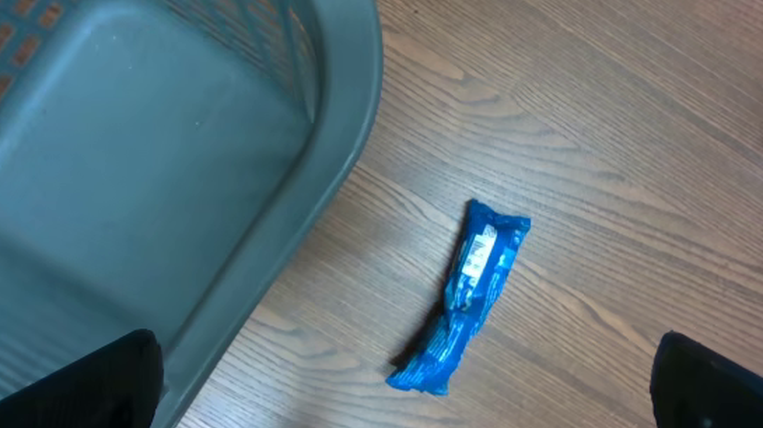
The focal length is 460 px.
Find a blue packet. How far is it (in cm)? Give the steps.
Pixel: (496, 231)
Opposite edges: (419, 389), (501, 215)
Apparent size = √((501 − 419)² + (389 − 215)²) = 192 px
True size ≈ 17.9 cm
Distance = focal length × true size ÷ apparent size = 460 × 17.9 ÷ 192 = 42.9 cm
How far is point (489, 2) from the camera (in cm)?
43.2
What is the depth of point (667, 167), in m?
0.448
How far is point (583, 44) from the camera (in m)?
0.439
